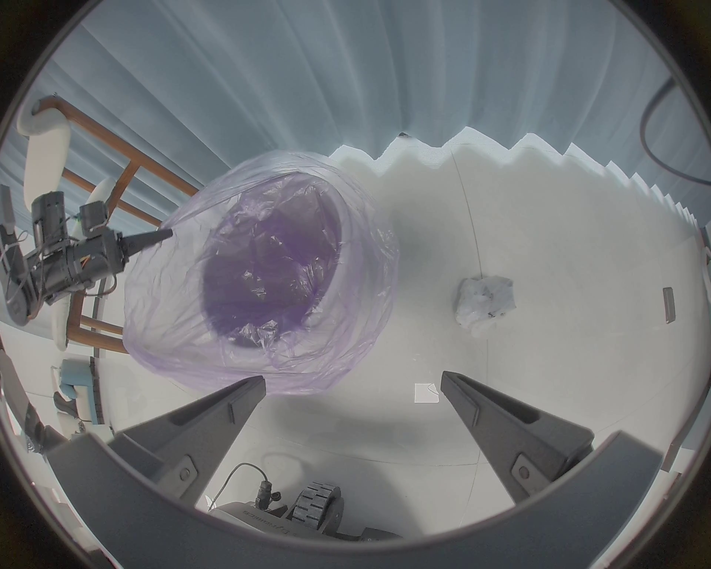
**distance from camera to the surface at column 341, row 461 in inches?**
Estimated at 12.5 in.

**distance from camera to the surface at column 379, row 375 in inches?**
Estimated at 13.8 in.

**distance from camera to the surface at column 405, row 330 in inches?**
Estimated at 14.2 in.

